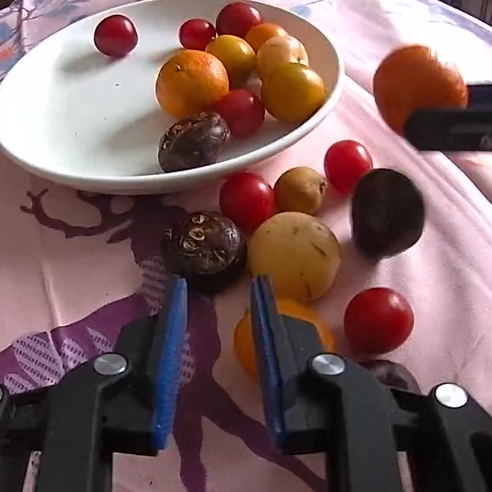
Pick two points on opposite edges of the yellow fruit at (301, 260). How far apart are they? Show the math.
Actual size ≈ 4.2 cm
Edges: (260, 225), (331, 286)
Size in the image = √((331 − 260)² + (286 − 225)²) = 94 px
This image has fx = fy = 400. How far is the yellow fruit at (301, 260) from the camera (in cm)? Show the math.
Depth = focal length × actual size ÷ size in the image = 400 × 4.2 ÷ 94 = 17.9 cm
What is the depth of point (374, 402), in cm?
6.3
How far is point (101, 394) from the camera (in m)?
0.066
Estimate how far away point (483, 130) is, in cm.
12.2
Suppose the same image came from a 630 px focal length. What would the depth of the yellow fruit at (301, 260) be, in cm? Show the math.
Depth = focal length × actual size ÷ size in the image = 630 × 4.2 ÷ 94 = 28.1 cm
